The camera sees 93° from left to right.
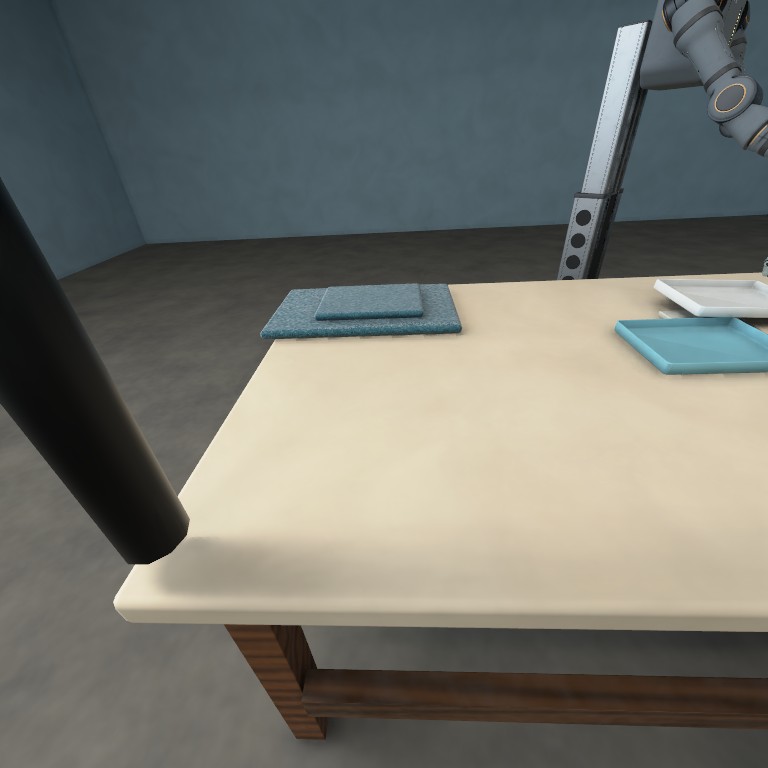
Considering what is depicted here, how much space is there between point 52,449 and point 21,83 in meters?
6.081

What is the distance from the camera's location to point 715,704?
2.010 ft

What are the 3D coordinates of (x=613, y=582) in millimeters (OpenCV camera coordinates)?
(241, 209, 382)

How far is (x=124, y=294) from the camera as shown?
12.046ft

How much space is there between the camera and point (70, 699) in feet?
3.055

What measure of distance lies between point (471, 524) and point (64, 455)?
41.1 cm

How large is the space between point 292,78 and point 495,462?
5795 millimetres

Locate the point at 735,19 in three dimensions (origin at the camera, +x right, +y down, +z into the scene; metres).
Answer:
(1.027, -1.065, 1.061)

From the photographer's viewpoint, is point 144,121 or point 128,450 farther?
point 144,121

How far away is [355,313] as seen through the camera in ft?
2.999

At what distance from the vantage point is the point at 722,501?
17.96 inches

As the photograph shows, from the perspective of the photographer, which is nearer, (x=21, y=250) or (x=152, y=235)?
(x=21, y=250)

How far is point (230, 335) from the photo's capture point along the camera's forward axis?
2724 mm

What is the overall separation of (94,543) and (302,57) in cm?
554.6

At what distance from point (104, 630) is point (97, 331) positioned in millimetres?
2634

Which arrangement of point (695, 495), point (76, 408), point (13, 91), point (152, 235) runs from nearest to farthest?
point (76, 408) → point (695, 495) → point (13, 91) → point (152, 235)

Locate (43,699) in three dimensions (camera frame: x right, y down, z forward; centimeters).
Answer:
(-87.6, 81.2, 93.4)

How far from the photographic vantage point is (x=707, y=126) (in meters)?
4.686

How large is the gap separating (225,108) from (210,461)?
589.1 centimetres

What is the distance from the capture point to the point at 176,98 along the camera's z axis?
15.459ft

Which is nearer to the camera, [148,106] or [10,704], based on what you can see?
[10,704]

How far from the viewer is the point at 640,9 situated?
4119mm

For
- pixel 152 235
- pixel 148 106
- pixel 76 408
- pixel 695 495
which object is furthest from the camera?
pixel 152 235
